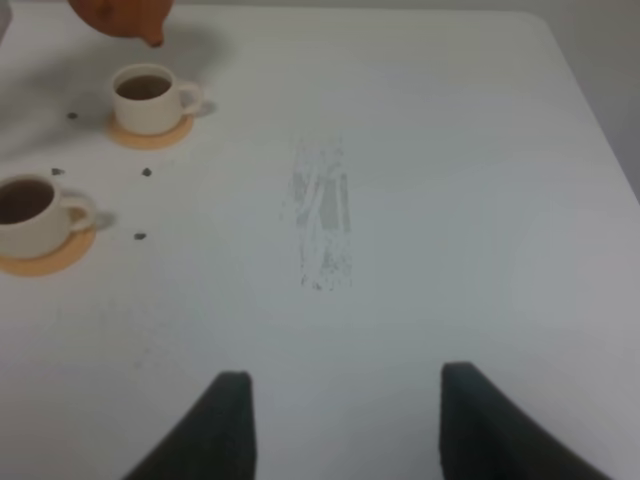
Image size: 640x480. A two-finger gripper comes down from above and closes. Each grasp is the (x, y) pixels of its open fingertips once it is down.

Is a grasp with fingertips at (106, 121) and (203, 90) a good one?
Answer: Yes

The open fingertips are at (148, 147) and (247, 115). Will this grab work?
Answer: No

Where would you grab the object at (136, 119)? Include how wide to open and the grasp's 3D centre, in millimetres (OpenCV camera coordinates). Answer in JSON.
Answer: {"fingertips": [[106, 102], [197, 114]], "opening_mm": 81, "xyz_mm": [-148, -115, 533]}

